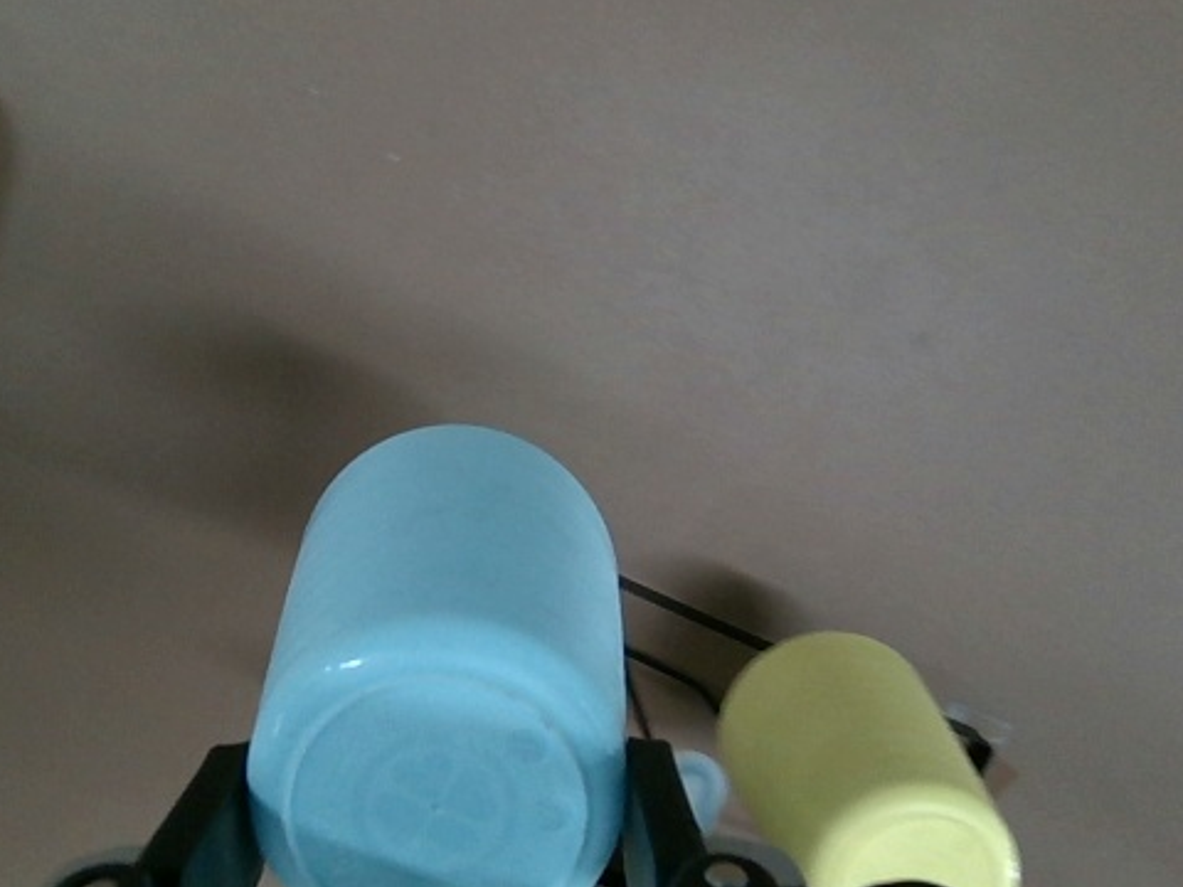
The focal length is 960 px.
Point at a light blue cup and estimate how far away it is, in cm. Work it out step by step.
Location: (437, 760)
Opposite edges: (264, 693), (622, 693)
Apparent size = 622 - 264 = 358 px
True size ≈ 5.6 cm
Depth = focal length · true size / apparent size = 960 · 5.6 / 358 = 15.0 cm
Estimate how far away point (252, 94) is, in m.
0.36
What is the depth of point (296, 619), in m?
0.16
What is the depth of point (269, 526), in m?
0.40
